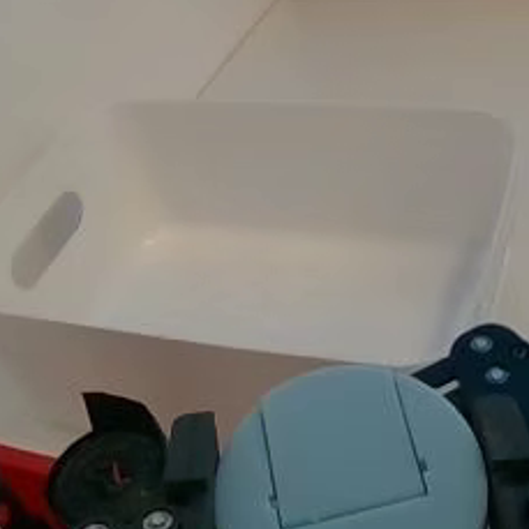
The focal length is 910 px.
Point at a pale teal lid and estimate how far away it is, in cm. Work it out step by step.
Pixel: (345, 488)
Opposite edges: (217, 509), (484, 488)
Size in the image = √((484 - 217)² + (509 - 488)²) = 268 px
True size ≈ 4.9 cm
Distance from the camera = focal length × true size / size in the image = 910 × 4.9 / 268 = 16.6 cm
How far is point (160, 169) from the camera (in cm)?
64.5
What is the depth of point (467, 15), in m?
0.862
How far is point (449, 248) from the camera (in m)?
0.596
